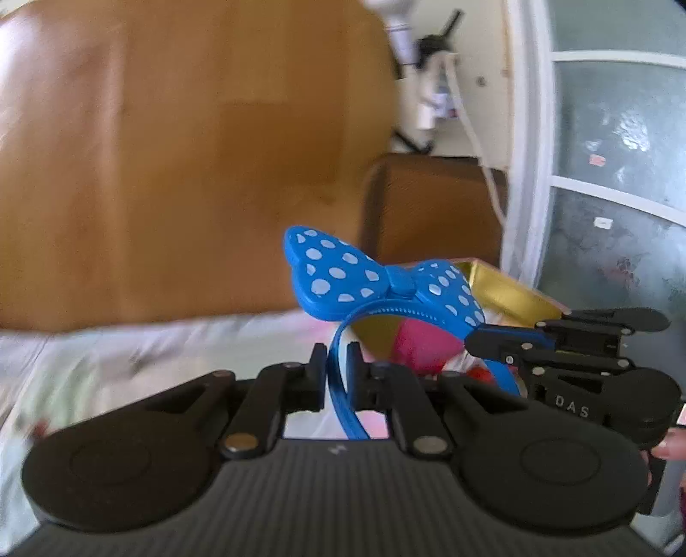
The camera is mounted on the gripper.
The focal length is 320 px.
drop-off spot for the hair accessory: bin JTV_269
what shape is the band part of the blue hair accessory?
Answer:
it's a curved arch, like an upside-down u.
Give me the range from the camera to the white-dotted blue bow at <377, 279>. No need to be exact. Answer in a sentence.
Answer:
The camera is separated from the white-dotted blue bow at <377, 279> by 8 in.
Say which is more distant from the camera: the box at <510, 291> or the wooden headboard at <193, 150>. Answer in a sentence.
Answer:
Comparing the box at <510, 291> with the wooden headboard at <193, 150>, the object at greater depth is the box.
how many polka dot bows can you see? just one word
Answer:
one
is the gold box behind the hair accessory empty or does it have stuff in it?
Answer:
it has some stuff in it.
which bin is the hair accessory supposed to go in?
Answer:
bin JTV_269
